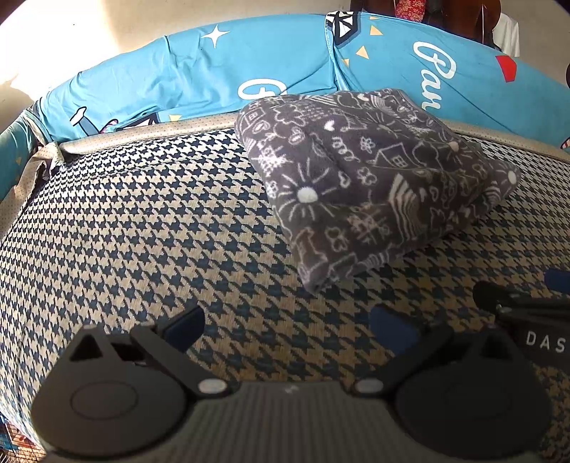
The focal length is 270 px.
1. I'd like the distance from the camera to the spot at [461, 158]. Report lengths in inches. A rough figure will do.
9 inches
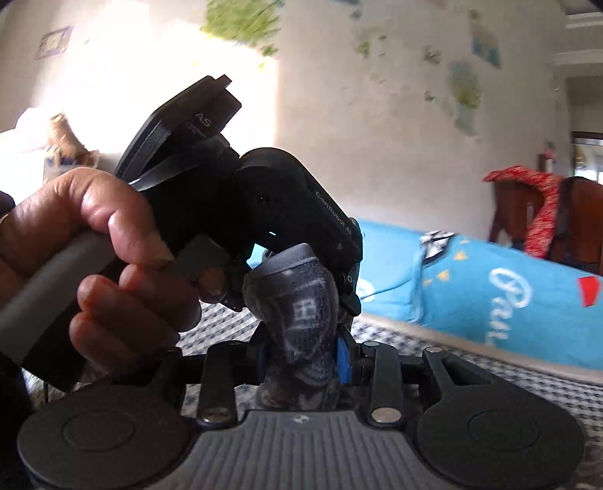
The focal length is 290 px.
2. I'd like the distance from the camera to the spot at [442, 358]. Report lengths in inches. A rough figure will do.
3 inches
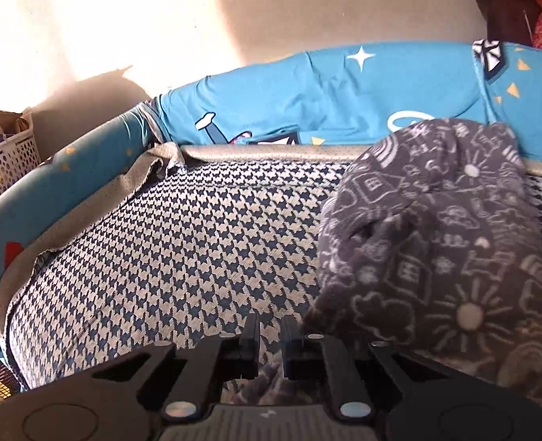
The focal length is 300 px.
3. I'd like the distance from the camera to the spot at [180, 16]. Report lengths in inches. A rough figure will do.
28 inches
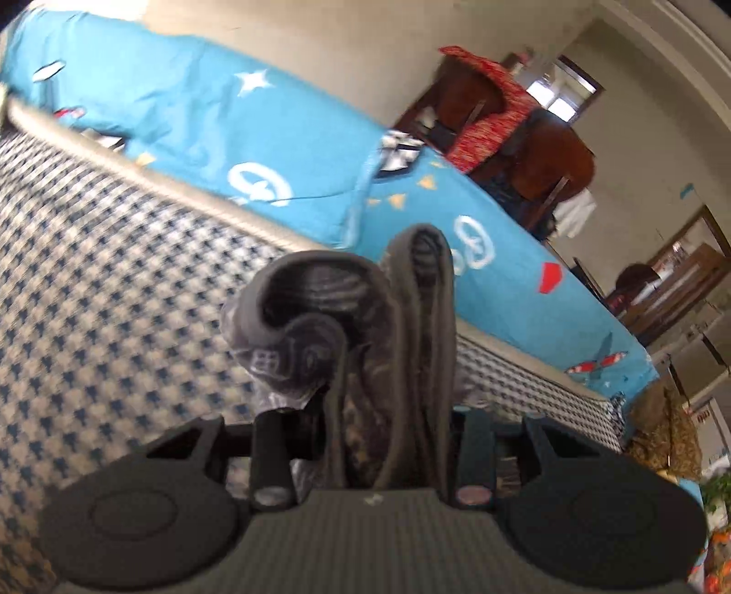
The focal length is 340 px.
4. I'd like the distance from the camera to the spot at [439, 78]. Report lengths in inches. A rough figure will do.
45 inches
